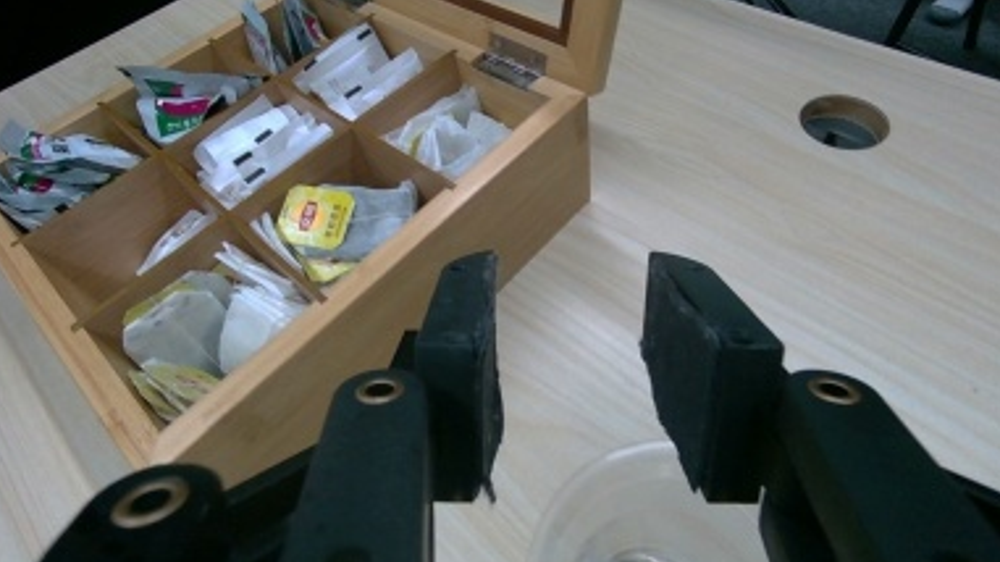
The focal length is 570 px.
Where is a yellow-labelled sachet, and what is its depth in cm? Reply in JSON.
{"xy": [316, 214], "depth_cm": 25.5}
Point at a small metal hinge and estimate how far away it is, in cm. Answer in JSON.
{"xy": [513, 61], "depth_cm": 28.7}
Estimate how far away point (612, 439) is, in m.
0.243
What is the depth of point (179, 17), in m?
0.508
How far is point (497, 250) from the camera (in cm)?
27.2
